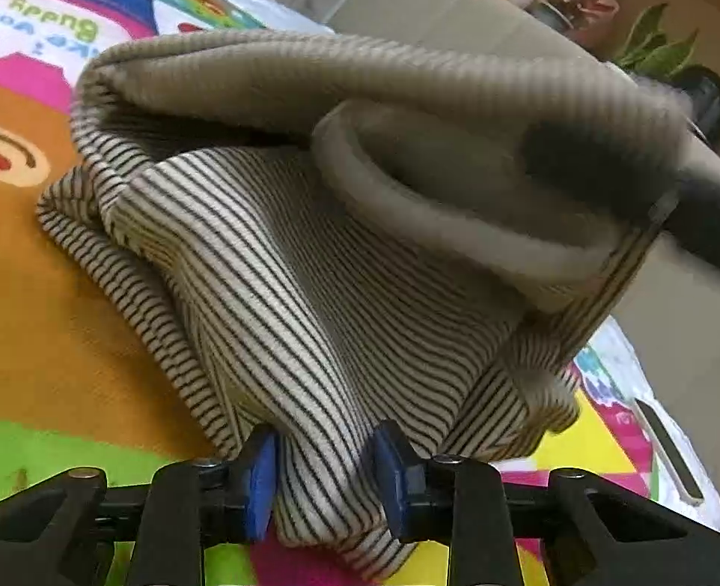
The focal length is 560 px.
Q: distance between pixel (563, 456) and pixel (255, 565)? I need it in millimeters. Reply in plain English. Answer: About 259 millimetres apart.
How far into the scene is pixel (669, 414), counting from the camera? I need it in millimeters. Reply in plain English. Answer: Maybe 714 millimetres.
Estimate depth: pixel (255, 565). I need it in millimeters. Reply in plain English. Answer: It's about 146 millimetres away.
Report the depth value at pixel (563, 456). I need it in millimeters. Reply in plain English. Answer: That's 344 millimetres.
Can you see whether pixel (1, 192) or pixel (715, 63) is farther from the camera? Reply in plain English. Answer: Pixel (715, 63) lies farther out.
Based on this photo, what's the distance between pixel (90, 371) and pixel (1, 192)? I need it in millimeters. Reply in plain English. Answer: Roughly 91 millimetres in a straight line.
